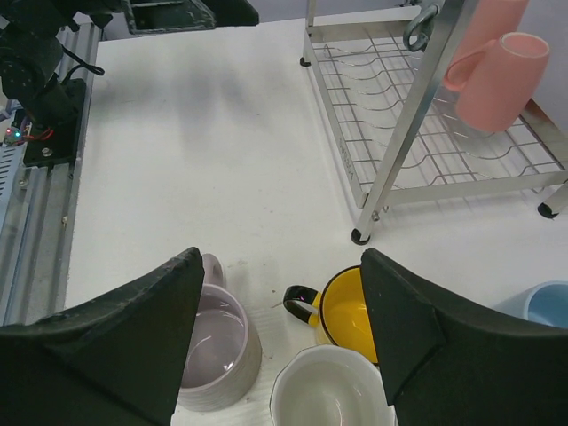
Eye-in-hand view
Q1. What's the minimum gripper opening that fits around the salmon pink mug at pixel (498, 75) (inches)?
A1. 4.1 inches

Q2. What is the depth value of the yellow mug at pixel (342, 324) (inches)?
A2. It's roughly 14.4 inches from the lens.

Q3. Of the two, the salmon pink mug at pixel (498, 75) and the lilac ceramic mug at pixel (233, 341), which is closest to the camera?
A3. That's the lilac ceramic mug.

